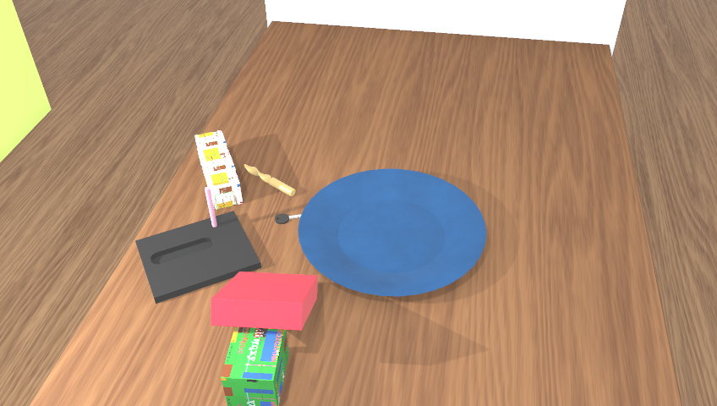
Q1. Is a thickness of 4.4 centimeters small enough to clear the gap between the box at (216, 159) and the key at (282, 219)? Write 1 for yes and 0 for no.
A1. 1

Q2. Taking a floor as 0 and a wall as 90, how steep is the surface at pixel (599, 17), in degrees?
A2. 90

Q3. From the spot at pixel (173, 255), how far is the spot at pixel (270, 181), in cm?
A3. 19.4

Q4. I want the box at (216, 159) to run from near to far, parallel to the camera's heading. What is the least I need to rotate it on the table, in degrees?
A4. 19

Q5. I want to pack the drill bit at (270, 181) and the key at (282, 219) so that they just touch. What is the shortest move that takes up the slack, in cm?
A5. 3.9

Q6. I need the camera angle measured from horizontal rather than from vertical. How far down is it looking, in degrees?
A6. 40

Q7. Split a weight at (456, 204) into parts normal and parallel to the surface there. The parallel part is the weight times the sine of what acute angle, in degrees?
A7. 17

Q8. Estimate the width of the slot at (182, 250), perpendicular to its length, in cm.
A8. 2.4

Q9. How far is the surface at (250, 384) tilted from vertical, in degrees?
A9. 0

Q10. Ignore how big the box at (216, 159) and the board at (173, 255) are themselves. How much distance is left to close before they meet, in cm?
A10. 2.4

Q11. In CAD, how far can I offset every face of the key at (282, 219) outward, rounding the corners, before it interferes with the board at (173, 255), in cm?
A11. 5.0

